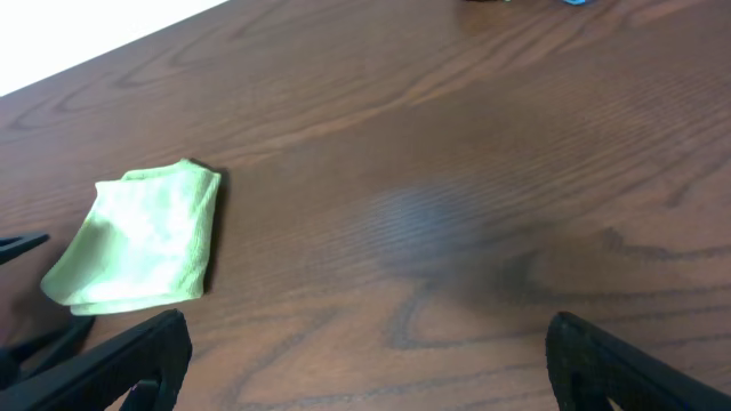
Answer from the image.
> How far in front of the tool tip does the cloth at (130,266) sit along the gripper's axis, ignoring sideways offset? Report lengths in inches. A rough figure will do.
roughly 8 inches
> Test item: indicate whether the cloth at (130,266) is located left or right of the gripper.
left
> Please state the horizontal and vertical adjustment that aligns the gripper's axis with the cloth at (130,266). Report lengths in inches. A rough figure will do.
8 inches left, 5 inches down
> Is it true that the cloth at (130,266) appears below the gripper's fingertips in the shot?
no
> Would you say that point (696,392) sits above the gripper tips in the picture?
no
